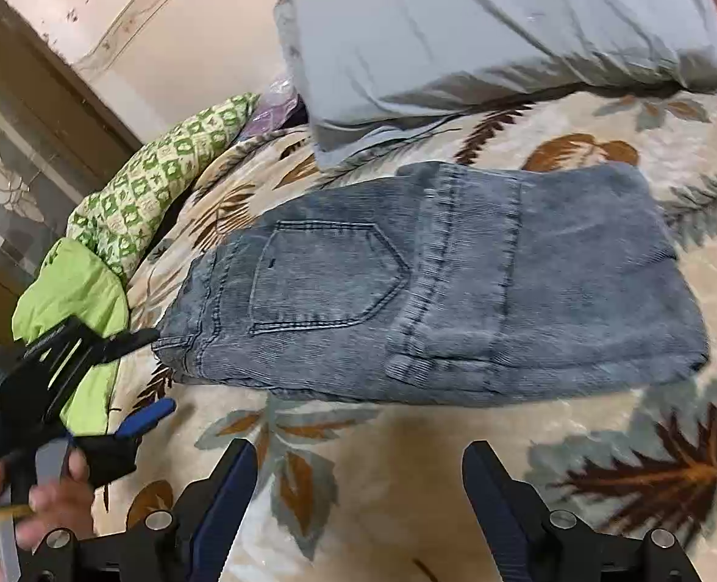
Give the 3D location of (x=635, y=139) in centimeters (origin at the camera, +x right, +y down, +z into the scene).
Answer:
(29.1, -17.4, 29.3)

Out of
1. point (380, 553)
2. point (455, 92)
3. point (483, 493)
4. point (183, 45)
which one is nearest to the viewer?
point (483, 493)

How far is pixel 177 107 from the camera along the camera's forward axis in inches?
39.75

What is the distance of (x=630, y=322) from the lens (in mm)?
185

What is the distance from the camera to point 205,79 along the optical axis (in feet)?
3.026

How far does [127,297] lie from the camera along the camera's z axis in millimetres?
581

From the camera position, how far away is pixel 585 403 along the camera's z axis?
181 mm

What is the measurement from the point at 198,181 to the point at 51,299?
377mm

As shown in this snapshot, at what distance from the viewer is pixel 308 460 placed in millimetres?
242

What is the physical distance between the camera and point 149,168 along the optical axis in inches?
25.17

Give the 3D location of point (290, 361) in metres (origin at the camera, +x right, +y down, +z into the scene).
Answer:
(-0.052, 0.053, 0.281)

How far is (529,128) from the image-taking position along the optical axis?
0.378 m

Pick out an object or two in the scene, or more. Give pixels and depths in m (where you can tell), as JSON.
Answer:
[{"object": "pants", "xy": [430, 289], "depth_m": 0.274}, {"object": "gray pillow", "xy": [503, 21]}]

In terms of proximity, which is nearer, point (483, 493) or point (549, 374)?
point (483, 493)

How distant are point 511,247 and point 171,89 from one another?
116.3 centimetres

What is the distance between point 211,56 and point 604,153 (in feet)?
3.327

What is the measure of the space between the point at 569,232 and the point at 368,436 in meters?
0.206

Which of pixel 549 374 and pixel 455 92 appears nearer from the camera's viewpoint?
pixel 549 374
